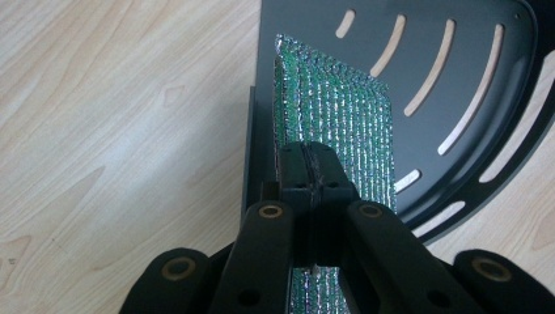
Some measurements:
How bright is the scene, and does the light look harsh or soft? Fairly bright, soft light
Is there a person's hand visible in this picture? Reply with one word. No
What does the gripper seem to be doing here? Picking up or placing a sparkly green pad
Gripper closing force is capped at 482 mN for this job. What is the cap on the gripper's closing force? 482 mN
Camera distance of the spot at pixel column 322, row 168? Report lengths in metres. Digits only. 0.091
